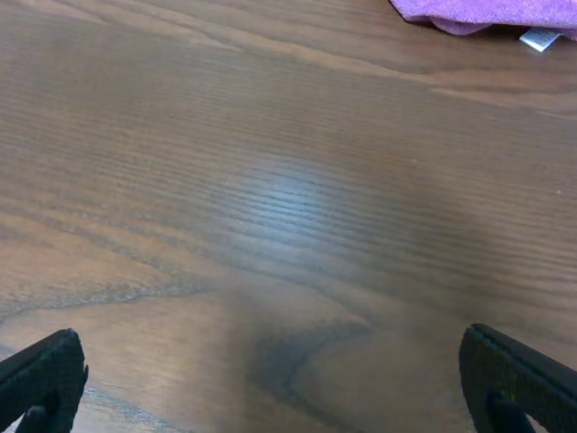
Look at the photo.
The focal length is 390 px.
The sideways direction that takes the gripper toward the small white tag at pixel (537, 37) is right.
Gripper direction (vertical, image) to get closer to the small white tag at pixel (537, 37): up.
